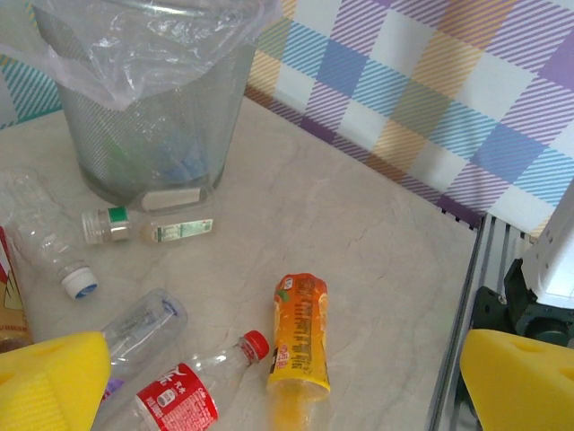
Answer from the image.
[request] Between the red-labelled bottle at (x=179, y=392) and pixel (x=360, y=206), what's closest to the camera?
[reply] the red-labelled bottle at (x=179, y=392)
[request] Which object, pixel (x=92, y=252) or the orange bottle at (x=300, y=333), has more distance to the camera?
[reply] pixel (x=92, y=252)
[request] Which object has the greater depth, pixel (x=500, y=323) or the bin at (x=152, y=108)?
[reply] pixel (x=500, y=323)
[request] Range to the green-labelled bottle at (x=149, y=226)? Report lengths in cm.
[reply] roughly 44.1 cm
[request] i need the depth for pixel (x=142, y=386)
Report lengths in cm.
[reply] roughly 34.4 cm
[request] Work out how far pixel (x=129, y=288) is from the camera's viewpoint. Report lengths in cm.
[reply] roughly 41.0 cm
